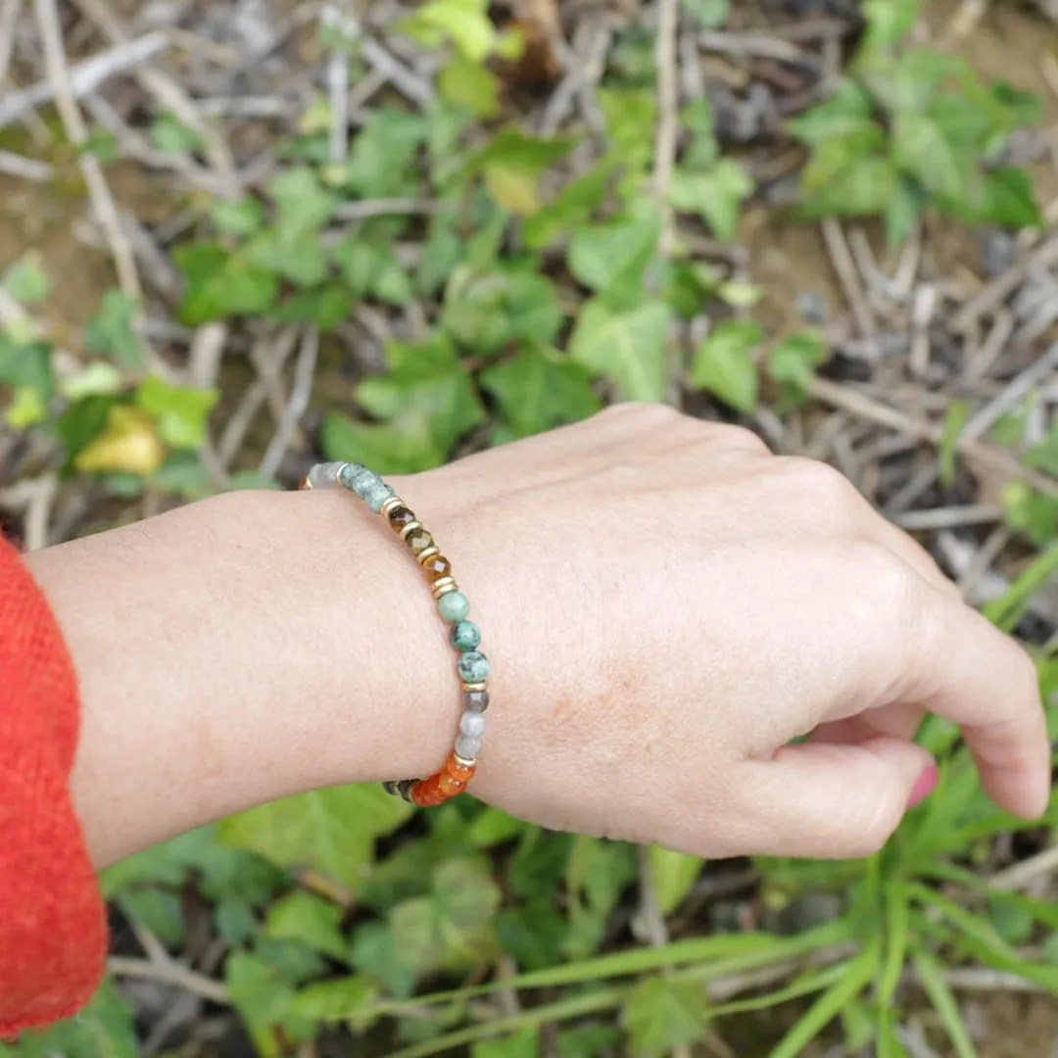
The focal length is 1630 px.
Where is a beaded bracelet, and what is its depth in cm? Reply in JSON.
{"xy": [448, 611], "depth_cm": 29.2}
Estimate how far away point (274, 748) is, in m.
0.288
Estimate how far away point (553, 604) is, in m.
0.306
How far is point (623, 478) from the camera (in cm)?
33.8
